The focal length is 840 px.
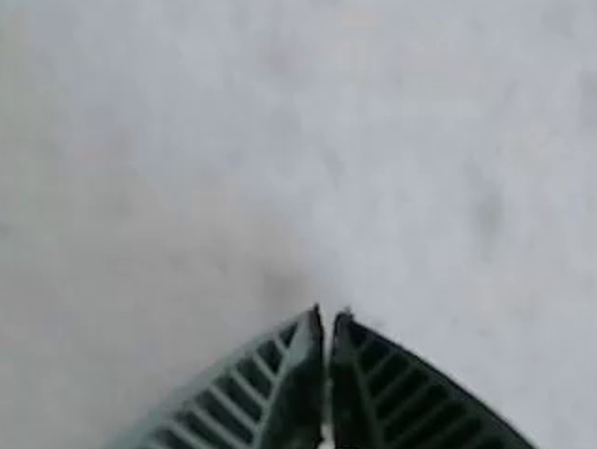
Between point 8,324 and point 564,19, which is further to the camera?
point 8,324

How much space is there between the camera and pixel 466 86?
12.9cm

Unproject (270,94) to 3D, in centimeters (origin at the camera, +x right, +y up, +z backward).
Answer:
(-0.4, 2.1, -13.6)

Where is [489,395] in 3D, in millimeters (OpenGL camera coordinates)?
(30, -27, -131)

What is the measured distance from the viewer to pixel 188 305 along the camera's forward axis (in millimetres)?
140

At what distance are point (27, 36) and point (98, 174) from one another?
26 mm

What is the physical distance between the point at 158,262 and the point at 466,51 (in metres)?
0.060

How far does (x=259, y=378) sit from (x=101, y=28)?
0.212ft

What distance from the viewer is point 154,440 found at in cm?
10.2

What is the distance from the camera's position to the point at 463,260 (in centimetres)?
13.1

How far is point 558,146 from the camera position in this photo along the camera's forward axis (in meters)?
0.127

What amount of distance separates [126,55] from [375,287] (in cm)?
5.5

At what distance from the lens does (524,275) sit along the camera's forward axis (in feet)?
0.424

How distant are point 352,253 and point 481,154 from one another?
0.084ft

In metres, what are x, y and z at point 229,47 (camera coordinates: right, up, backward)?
(-0.011, 0.029, -0.137)

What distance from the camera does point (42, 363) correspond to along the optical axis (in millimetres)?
146

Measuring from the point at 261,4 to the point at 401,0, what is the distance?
0.074ft

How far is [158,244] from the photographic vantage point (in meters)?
0.141

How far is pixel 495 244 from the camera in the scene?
0.130 meters
